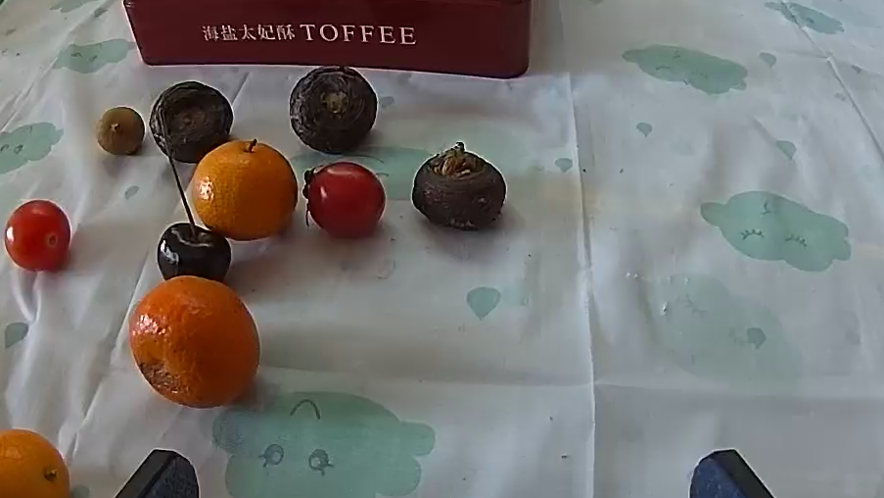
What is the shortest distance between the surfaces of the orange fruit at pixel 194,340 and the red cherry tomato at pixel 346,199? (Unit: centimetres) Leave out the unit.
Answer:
5.4
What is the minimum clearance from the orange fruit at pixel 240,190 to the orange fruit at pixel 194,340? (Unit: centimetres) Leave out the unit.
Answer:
4.0
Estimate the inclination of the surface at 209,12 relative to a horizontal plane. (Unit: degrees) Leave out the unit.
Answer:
88
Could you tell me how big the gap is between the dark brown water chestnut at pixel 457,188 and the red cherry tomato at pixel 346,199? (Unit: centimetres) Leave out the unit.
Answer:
1.3
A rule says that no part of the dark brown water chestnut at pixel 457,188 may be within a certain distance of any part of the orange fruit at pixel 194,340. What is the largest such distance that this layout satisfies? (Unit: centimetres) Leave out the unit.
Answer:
7.9
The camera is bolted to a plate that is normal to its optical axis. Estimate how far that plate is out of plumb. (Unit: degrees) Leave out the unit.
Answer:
49
